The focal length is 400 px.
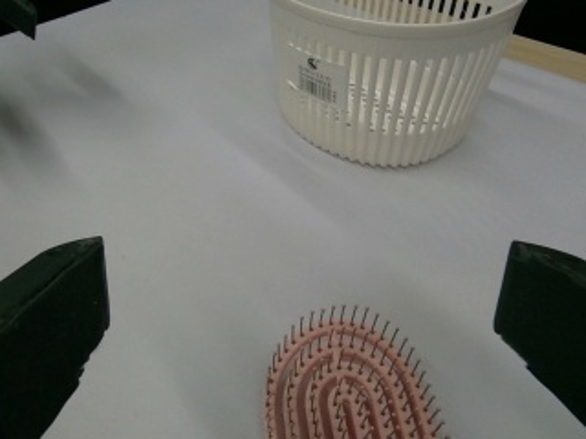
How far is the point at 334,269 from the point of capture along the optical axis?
227 mm

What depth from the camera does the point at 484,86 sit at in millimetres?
258

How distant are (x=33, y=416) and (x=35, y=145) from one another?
1.059ft

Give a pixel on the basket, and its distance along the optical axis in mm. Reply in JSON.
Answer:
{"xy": [396, 83], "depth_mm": 229}

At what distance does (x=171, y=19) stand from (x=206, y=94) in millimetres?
189

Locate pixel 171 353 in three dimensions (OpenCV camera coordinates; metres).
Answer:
(-0.061, 0.068, 0.196)

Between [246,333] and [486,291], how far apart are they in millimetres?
127

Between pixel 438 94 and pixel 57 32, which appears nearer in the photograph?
pixel 438 94

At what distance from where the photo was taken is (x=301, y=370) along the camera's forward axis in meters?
0.180

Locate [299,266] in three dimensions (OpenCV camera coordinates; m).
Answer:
(0.003, 0.027, 0.230)

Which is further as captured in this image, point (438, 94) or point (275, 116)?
point (275, 116)

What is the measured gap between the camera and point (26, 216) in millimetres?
262

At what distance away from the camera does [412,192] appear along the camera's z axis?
265mm

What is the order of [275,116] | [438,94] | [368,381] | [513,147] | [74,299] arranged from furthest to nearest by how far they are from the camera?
[275,116], [513,147], [438,94], [368,381], [74,299]

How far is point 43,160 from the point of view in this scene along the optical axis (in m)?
0.302

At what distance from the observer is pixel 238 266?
0.757ft

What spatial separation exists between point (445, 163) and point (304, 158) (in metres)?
0.097

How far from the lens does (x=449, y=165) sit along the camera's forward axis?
0.925ft
